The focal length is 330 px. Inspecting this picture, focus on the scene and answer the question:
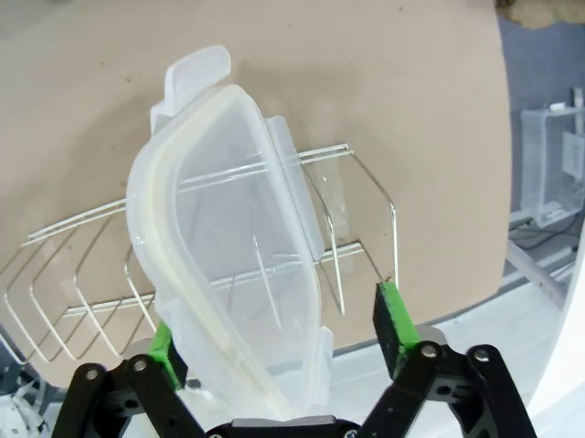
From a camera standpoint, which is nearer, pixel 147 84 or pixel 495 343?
pixel 147 84

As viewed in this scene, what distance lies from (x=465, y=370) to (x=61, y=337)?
38.6 centimetres

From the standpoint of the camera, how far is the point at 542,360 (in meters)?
1.07

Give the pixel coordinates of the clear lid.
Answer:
(228,237)

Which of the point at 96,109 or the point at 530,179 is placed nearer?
the point at 96,109

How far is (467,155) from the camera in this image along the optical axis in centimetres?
25.8

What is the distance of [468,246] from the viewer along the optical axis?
0.980 ft

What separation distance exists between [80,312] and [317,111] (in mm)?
294

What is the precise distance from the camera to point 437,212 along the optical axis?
278 millimetres

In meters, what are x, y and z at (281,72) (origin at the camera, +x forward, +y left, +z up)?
(0.218, 0.007, 0.109)

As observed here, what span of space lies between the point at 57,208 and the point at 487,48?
0.39 meters

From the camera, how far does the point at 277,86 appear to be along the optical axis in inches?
8.73

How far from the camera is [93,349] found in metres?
0.31

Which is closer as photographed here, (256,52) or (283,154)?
(256,52)

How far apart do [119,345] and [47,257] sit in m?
0.12

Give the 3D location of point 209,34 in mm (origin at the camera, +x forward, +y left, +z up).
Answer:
(201, 57, 134)

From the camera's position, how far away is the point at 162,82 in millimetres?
211

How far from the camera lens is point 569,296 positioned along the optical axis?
0.39m

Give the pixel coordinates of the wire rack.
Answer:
[91,275]
